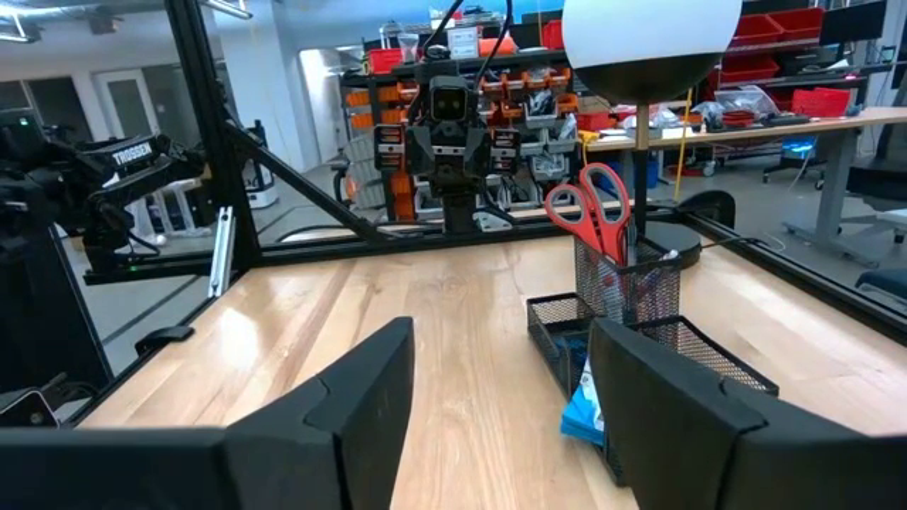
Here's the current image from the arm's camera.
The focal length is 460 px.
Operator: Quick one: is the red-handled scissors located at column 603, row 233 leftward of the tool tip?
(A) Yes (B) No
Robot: B
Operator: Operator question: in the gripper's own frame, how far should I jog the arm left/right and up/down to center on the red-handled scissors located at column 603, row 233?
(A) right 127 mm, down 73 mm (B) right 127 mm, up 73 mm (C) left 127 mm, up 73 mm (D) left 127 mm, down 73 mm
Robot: A
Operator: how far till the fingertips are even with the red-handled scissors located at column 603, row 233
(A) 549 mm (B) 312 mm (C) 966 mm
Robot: B
